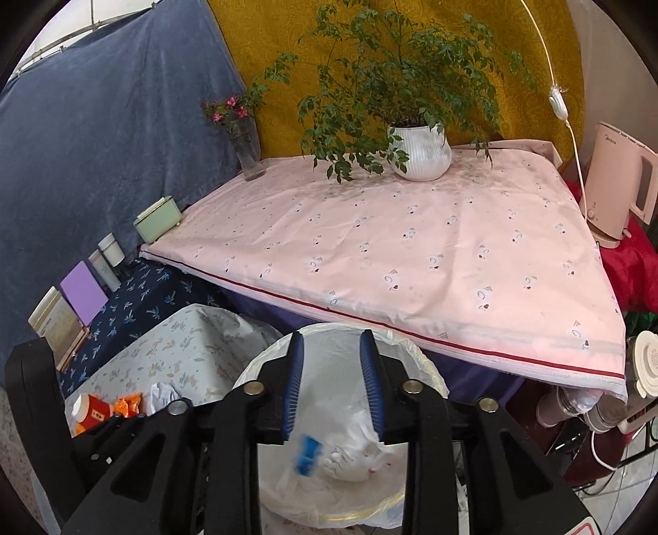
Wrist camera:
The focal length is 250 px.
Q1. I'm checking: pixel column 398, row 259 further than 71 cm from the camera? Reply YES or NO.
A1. NO

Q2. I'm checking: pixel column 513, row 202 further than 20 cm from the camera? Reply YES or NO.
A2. YES

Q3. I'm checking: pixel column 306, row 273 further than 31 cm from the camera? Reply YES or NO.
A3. YES

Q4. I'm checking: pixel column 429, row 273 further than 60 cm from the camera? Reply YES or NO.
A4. NO

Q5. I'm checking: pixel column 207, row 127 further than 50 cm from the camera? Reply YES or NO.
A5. YES

